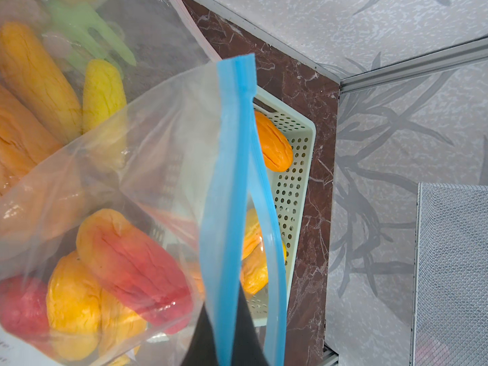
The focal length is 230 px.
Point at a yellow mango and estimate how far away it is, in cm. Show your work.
Pixel: (73, 287)
Edge pixels: (47, 306), (100, 305)
Apparent span = √((100 − 47)² + (306 − 305)²) = 53 px
Physical span ≈ 3.9 cm
Distance = focal length × physical span / apparent span = 230 × 3.9 / 53 = 16.9 cm
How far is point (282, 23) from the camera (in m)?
0.484
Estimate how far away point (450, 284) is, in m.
0.470
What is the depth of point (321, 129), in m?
0.599
